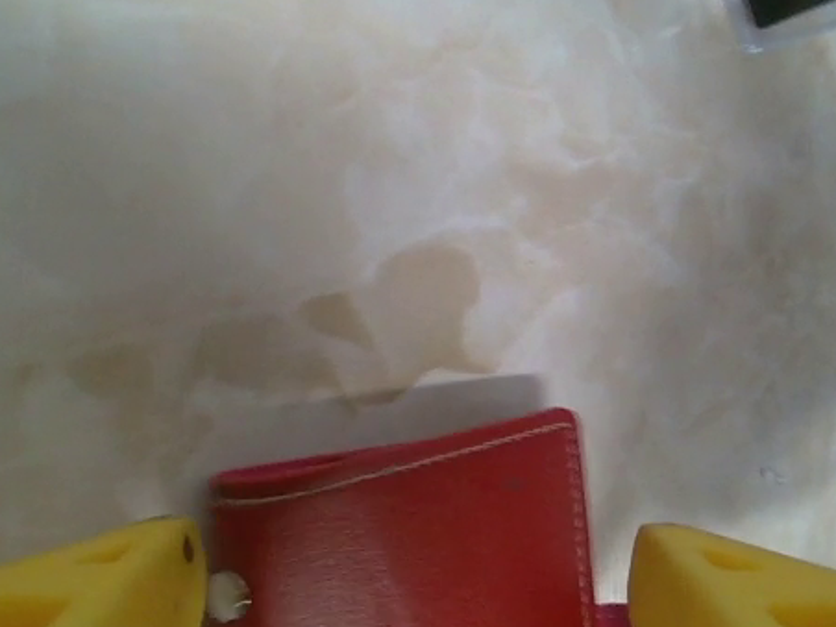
Could you estimate how far the card holder @ column 407, row 583 is from the fingertips of the gripper? Use a full sentence. Answer: Measured from the fingertips, the card holder @ column 407, row 583 is 0.021 metres away.
